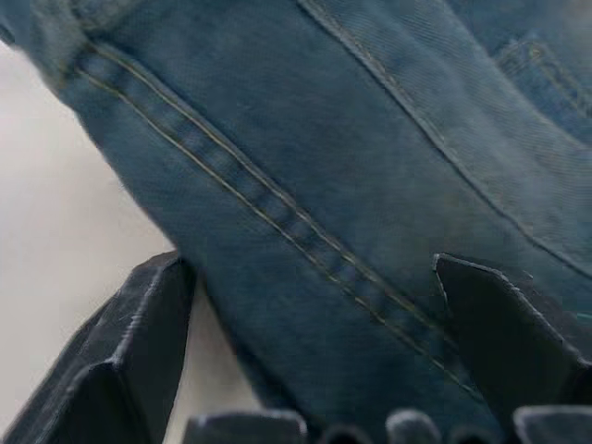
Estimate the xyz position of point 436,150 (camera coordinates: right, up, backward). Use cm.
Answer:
(4.0, 2.1, -10.4)

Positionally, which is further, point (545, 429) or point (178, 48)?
point (178, 48)

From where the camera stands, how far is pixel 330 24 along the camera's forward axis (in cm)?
10.0

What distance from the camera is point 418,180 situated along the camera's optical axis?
0.102 m

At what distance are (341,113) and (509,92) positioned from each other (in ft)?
0.211

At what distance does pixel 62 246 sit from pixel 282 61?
7.8 centimetres

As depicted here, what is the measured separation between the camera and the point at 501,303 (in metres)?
0.074

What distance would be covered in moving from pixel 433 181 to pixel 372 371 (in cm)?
5.5

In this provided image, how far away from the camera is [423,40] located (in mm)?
110

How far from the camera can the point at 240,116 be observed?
0.094 metres

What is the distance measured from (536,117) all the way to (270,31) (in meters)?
0.094

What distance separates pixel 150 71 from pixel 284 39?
0.119 ft

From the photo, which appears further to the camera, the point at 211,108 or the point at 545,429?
the point at 211,108

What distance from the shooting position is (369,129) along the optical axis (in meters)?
0.101

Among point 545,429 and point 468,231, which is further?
point 468,231

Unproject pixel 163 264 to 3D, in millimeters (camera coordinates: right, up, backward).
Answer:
(-31, -10, -84)

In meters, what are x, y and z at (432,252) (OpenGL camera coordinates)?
(0.038, -0.009, -0.102)

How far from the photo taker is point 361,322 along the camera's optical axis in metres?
0.093

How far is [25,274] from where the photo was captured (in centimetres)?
9.3

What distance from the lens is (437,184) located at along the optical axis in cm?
10.3
